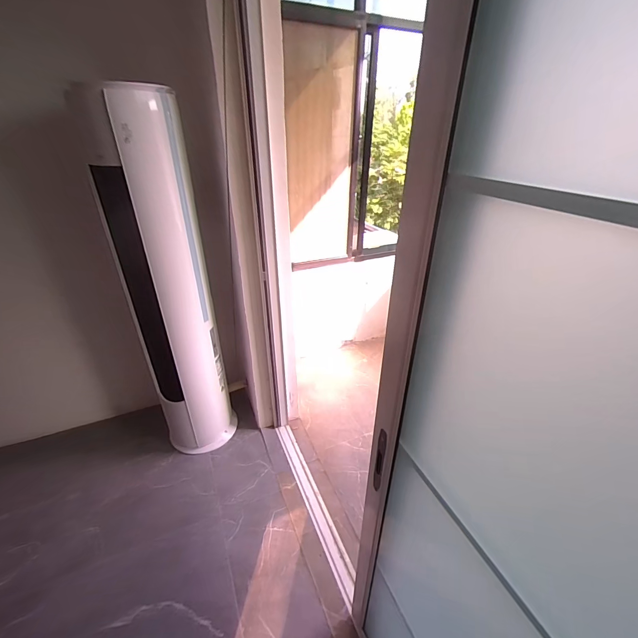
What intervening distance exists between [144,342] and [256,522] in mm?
1047

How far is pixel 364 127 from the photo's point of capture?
2.08 metres

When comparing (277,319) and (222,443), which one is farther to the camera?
(222,443)

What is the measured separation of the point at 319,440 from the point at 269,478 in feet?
1.21

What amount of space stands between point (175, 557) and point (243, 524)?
0.30 metres

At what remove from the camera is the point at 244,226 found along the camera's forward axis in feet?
4.80

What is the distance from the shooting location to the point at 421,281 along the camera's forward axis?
51.7 cm

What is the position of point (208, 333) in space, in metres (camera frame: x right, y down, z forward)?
(-0.569, 0.074, 1.704)

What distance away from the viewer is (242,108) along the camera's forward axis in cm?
123.9

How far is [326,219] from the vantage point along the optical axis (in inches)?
86.09

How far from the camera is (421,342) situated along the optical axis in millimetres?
560

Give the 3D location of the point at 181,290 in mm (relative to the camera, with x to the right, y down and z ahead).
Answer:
(-623, -130, 1501)

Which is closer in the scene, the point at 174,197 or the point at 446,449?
the point at 446,449

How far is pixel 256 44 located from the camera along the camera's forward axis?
116.7cm

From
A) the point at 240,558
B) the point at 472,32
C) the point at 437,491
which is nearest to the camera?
the point at 472,32

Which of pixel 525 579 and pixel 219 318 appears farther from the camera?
pixel 219 318

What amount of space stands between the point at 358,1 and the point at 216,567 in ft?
9.25

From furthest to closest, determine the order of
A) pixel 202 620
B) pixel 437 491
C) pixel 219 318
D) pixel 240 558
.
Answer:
pixel 219 318 → pixel 240 558 → pixel 202 620 → pixel 437 491

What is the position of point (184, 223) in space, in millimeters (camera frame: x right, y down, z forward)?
(-581, -412, 1424)

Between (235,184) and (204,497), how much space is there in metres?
1.51

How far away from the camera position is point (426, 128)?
1.436 feet

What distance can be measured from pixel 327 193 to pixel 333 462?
5.291 ft

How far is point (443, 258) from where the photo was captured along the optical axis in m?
0.48
